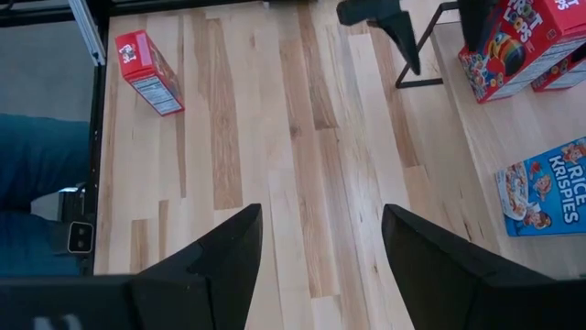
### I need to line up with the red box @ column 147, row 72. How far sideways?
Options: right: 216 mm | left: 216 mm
left: 216 mm

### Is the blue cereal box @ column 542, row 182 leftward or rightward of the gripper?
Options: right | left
right

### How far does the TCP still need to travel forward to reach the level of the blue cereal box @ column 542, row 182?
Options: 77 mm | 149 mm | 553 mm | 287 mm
149 mm

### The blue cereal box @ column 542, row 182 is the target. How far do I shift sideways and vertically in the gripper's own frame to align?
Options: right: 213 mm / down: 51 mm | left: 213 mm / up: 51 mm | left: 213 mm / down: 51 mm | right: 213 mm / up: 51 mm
right: 213 mm / down: 51 mm

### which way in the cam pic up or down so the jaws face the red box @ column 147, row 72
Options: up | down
up

